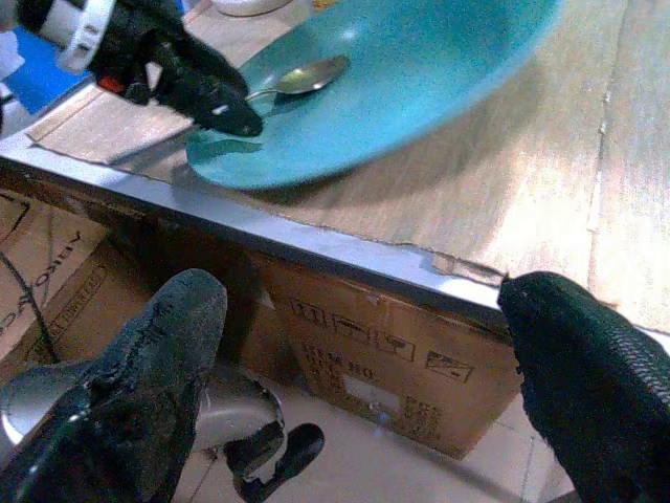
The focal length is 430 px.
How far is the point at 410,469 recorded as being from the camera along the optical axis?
795 mm

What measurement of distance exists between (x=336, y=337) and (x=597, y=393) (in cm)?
49.4

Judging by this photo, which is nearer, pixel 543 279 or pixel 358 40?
pixel 543 279

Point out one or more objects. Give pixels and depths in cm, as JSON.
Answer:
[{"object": "cardboard box", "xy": [362, 352], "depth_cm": 54.9}]

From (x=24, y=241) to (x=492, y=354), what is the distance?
62.0 cm

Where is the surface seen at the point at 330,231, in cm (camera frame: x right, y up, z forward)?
(-0.2, 0.9, 24.6)

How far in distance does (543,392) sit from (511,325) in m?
0.016

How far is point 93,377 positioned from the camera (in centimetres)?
6.3

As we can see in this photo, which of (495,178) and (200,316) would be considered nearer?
(200,316)

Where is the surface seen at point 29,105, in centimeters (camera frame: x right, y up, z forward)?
(-29.5, 13.7, 41.2)

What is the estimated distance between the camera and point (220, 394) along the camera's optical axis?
0.447 metres

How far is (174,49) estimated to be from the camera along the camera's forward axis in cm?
24.9

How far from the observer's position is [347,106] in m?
0.302

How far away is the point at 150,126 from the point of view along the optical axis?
1.117 ft

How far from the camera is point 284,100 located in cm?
32.1

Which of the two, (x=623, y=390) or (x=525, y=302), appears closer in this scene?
(x=623, y=390)

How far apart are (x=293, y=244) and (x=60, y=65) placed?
156 millimetres

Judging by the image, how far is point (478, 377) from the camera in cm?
44.8
